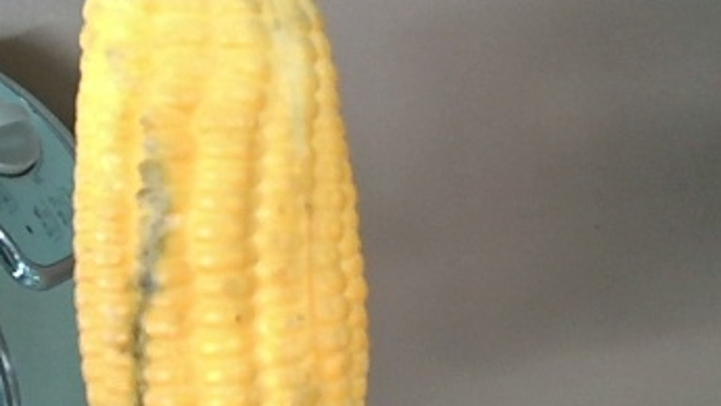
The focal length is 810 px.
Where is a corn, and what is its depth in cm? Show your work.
Pixel: (220, 285)
Opposite edges: (80, 335), (364, 316)
Span in the image = √((364 − 80)² + (335 − 316)²) = 285 px
Actual span ≈ 4.4 cm
Distance = focal length × actual span ÷ span in the image = 810 × 4.4 ÷ 285 = 12.5 cm
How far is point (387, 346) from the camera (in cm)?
40.9
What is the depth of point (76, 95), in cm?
39.6
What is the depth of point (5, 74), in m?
0.400
